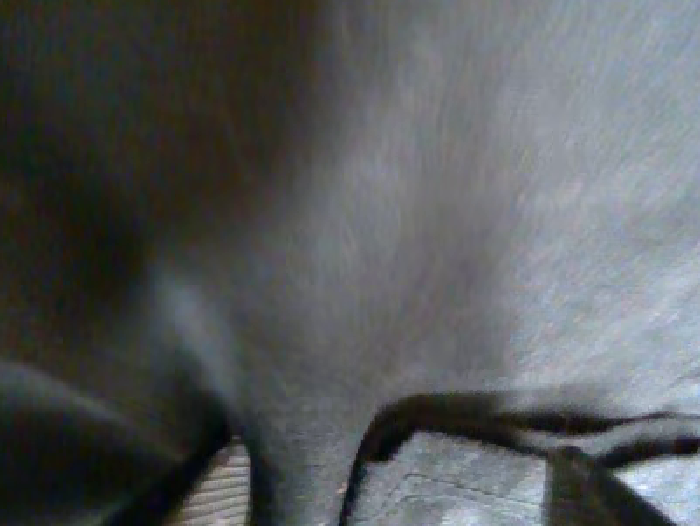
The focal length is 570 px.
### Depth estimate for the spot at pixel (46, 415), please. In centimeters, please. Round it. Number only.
9

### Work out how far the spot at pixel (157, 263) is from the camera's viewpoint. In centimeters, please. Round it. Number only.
9

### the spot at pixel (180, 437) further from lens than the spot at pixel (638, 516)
Yes.

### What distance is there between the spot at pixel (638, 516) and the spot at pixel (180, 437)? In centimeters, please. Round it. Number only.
7

